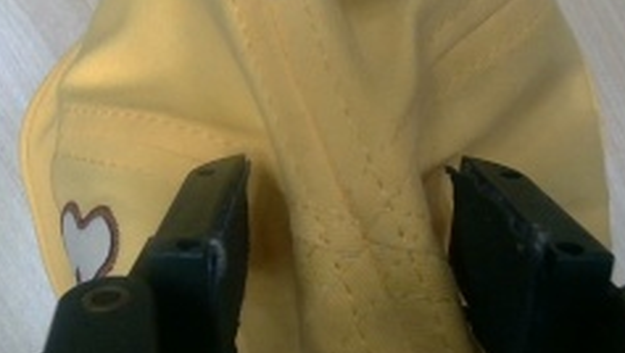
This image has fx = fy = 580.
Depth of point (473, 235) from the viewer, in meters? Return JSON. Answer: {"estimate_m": 0.09}
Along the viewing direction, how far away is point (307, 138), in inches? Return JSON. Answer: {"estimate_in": 3}
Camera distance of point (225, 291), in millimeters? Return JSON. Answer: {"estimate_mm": 78}
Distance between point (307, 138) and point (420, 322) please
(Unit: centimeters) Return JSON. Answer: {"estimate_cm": 3}
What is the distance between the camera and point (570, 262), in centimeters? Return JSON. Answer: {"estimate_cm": 7}
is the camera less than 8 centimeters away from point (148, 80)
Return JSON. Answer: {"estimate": false}
